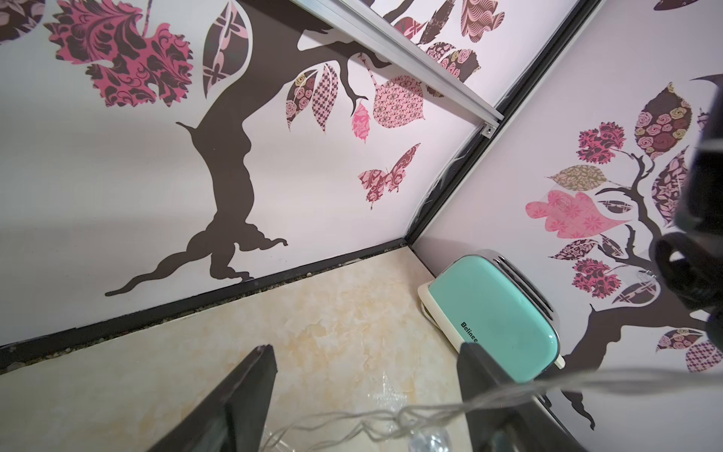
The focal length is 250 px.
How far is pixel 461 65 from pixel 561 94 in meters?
0.323

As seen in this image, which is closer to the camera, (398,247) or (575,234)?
(575,234)

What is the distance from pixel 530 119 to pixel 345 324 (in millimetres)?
659

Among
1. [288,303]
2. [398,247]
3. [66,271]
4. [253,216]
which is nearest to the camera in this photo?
[66,271]

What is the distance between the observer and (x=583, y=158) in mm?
593

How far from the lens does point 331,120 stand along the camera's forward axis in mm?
384

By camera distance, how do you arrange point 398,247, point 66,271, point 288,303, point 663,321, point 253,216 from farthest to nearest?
point 398,247, point 663,321, point 288,303, point 253,216, point 66,271

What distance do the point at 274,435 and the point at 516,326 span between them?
1.530 feet

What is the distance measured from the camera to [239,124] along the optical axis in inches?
11.79

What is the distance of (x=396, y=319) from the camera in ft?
1.879

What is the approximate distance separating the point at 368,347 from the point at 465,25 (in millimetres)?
555

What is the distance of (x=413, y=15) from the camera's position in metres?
0.343

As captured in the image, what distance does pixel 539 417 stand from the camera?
0.061 m

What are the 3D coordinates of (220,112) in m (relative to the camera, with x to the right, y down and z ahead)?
(-0.157, -0.107, 0.276)

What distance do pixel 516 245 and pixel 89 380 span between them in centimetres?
83.7

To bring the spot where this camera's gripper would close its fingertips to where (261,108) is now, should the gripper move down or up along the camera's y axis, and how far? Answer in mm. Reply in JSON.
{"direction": "up", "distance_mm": 173}

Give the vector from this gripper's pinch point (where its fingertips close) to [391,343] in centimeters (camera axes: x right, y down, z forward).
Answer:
(5.6, 19.2, 42.2)

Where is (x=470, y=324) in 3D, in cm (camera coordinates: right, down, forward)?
(23.6, 22.5, 56.3)

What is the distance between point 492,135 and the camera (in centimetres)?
69.6

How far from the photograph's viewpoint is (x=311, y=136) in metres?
0.381

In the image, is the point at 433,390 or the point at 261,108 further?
the point at 433,390

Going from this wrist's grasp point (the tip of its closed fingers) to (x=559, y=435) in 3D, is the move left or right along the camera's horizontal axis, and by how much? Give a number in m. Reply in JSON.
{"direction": "right", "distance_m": 0.044}

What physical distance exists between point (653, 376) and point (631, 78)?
1.959 feet

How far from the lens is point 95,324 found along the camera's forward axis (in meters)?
0.324

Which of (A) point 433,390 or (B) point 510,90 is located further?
(B) point 510,90

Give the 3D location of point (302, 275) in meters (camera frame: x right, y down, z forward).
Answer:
(-0.135, 0.122, 0.559)

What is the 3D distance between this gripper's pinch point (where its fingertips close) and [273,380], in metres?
0.037
